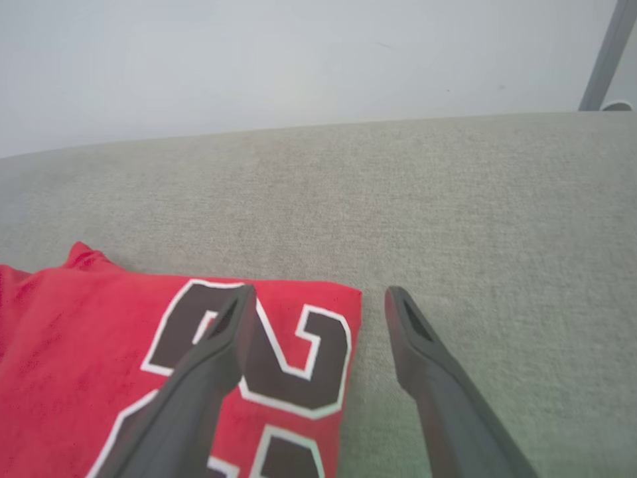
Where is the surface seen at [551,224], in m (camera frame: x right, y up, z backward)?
(0.141, 0.009, -0.196)

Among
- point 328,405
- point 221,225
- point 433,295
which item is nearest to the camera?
point 328,405

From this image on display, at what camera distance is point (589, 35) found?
371mm

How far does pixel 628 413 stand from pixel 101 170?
0.447 m

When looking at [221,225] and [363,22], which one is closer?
[221,225]

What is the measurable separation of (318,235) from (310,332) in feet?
0.312

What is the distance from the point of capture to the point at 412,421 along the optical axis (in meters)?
0.139

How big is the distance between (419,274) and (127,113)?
0.590 metres

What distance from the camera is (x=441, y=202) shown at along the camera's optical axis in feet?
0.727

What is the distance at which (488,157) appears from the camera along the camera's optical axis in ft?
0.826

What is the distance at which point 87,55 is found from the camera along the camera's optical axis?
1.602 ft

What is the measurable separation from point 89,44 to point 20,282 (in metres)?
0.478

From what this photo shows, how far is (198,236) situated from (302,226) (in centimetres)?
7.7

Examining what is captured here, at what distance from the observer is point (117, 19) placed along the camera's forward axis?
44.2 cm

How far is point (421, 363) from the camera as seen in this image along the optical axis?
7.6cm

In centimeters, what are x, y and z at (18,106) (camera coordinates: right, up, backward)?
(-55.9, 24.8, -58.2)

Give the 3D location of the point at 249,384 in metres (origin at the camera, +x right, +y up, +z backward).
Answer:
(-0.025, -0.052, -0.117)

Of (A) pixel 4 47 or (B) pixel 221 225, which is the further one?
(A) pixel 4 47

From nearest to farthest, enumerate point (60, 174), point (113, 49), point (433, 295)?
1. point (433, 295)
2. point (60, 174)
3. point (113, 49)

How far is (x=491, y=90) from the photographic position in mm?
437

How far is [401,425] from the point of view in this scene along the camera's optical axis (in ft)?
0.454

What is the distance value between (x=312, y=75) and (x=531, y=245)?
15.11 inches

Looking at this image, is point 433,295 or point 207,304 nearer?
point 207,304
